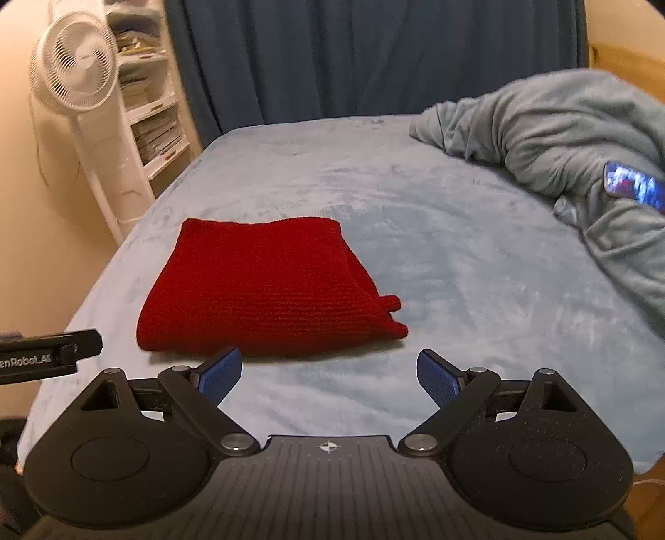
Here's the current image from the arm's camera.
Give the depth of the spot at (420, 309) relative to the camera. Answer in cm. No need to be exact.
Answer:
41 centimetres
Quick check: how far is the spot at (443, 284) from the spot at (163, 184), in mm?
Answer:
1193 millimetres
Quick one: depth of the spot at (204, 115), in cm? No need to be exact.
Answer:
122 centimetres
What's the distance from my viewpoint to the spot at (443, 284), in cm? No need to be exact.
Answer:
44 centimetres
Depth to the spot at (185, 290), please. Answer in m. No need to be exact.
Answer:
0.35 metres
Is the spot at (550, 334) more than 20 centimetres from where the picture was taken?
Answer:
yes
